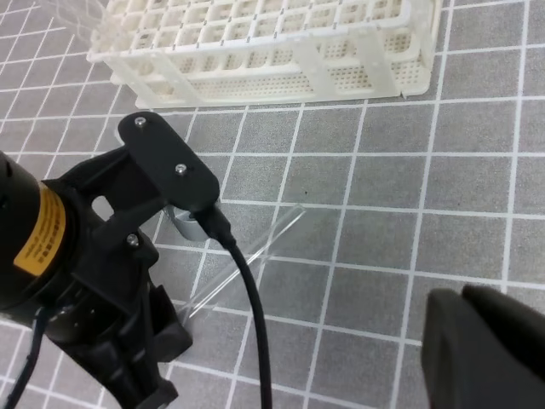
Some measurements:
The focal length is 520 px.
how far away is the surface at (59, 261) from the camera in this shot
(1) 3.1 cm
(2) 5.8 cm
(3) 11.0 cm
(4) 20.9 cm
4
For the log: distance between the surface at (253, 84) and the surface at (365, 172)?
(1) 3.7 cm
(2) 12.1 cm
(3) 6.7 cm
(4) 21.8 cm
2
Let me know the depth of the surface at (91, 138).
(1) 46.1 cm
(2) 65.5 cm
1
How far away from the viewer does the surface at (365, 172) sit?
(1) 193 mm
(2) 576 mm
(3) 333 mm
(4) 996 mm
3
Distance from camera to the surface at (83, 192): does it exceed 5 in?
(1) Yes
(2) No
1
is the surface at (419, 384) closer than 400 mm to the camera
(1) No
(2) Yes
2
